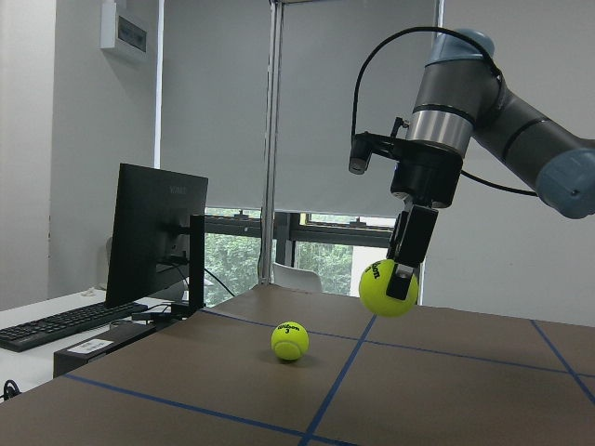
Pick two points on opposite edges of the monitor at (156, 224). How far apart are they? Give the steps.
Actual size ≈ 31.7 cm
Opposite edges: (154, 294), (159, 169)
Size in pixels = √((159 - 154)² + (294 - 169)²) = 125 px
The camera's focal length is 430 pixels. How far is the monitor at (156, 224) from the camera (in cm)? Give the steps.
Depth = focal length · actual size / size in pixels = 430 · 31.7 / 125 = 109.0 cm
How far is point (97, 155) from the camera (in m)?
2.361
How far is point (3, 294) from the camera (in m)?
2.232
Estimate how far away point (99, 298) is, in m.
1.492
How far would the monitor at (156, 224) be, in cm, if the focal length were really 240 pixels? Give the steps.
Depth = focal length · actual size / size in pixels = 240 · 31.7 / 125 = 60.9 cm
